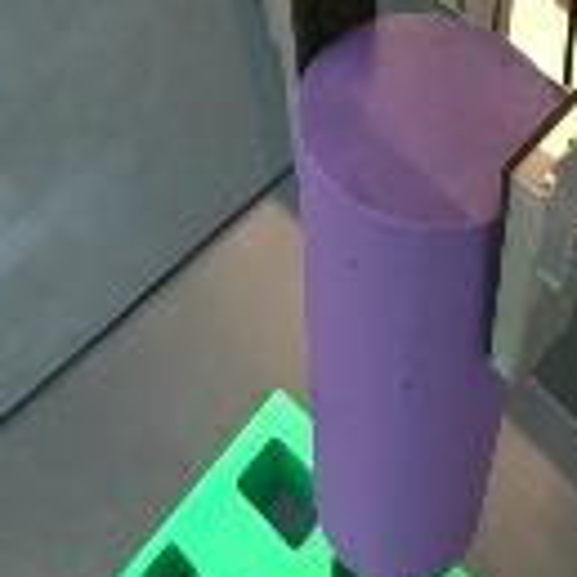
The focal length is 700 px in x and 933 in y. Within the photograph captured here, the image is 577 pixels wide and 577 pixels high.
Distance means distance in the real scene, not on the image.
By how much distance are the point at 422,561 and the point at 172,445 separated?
0.340m

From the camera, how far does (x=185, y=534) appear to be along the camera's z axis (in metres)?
0.398

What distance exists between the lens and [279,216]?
0.588 metres

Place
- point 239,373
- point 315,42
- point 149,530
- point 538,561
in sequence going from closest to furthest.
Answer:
point 315,42 → point 538,561 → point 149,530 → point 239,373

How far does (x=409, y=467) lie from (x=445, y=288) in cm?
4.0

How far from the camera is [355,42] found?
0.469 ft

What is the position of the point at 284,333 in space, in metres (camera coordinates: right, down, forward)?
(-0.002, 0.026, 0.527)

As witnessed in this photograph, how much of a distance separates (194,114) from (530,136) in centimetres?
48.4

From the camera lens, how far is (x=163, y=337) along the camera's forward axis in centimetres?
53.7

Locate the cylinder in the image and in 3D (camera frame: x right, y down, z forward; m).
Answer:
[404, 315], at (0.021, 0.004, 0.126)

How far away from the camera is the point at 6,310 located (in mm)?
516

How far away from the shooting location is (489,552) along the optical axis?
421 mm

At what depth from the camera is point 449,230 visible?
114mm

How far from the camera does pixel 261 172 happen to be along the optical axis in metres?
0.609

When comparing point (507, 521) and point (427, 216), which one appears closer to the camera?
point (427, 216)

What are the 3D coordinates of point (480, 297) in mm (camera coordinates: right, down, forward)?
(35, 1, 124)

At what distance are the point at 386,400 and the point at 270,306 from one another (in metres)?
0.403

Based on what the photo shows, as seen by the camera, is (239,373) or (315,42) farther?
(239,373)
